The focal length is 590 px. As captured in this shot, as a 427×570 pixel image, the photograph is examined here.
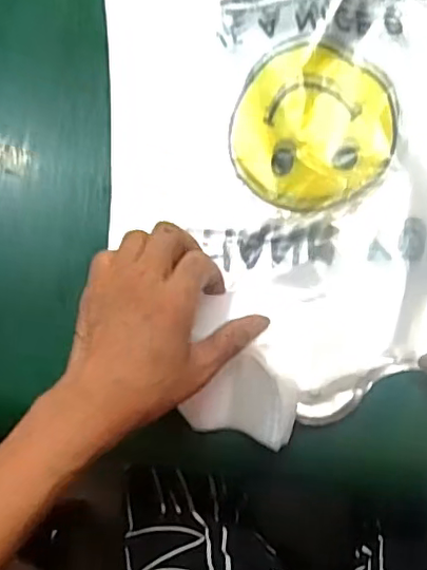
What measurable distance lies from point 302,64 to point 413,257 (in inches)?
5.95

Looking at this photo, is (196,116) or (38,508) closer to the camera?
(38,508)

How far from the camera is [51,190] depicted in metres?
0.484

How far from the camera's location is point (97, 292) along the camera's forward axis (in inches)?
15.20

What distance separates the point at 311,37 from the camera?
444mm

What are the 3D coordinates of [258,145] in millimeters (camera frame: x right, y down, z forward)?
(35, -93, 450)

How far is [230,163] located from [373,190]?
105 millimetres

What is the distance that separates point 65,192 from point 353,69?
0.734 feet

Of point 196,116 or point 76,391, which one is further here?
point 196,116

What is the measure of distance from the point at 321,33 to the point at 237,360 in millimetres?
229

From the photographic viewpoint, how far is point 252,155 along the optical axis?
45.0cm

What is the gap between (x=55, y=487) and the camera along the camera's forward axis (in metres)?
0.325

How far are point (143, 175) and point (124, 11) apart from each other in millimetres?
115

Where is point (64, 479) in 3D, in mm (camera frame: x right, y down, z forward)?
(-83, 111, 328)

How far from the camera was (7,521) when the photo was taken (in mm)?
311

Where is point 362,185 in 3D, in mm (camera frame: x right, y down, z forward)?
(105, -65, 424)

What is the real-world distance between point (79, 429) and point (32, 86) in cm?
28.4

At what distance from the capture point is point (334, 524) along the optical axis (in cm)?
53.9

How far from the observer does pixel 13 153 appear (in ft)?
1.628

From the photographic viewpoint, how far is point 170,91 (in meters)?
0.477
